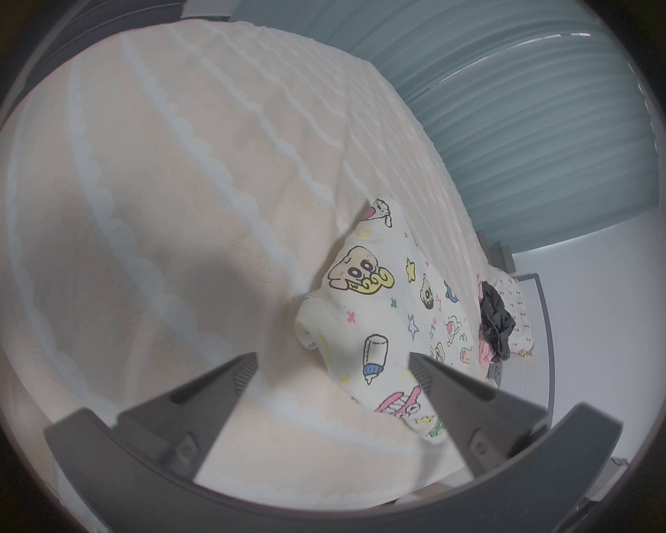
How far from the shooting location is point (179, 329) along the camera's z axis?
0.079 metres

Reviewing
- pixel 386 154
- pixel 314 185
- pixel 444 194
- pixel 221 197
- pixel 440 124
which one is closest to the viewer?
pixel 221 197

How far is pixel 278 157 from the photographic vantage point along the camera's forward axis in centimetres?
14.8

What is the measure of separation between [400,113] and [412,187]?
449mm

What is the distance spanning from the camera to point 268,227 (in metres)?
0.128

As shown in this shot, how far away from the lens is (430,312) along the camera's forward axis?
0.182 m

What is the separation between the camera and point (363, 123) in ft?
0.961

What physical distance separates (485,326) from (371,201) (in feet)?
2.454

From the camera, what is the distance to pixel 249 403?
91 mm

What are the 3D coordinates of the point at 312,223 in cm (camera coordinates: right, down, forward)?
(-1.8, -3.8, 15.7)

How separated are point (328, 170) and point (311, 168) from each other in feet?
0.080

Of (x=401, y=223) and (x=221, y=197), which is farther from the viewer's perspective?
(x=401, y=223)

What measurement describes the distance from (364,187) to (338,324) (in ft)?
0.625

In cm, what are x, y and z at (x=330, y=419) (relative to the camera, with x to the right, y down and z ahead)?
(-0.2, 12.7, 12.3)

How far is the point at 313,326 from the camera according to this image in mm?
109

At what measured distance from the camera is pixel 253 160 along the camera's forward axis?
0.427ft

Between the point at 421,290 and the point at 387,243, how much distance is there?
0.225ft

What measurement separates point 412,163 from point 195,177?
492 millimetres

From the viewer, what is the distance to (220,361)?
0.291ft

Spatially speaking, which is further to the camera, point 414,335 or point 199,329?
point 414,335

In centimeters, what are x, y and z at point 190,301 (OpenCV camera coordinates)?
(-8.2, 2.0, 8.6)

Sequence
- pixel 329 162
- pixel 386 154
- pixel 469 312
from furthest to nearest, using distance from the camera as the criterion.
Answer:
pixel 469 312
pixel 386 154
pixel 329 162

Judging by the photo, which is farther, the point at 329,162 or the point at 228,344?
the point at 329,162
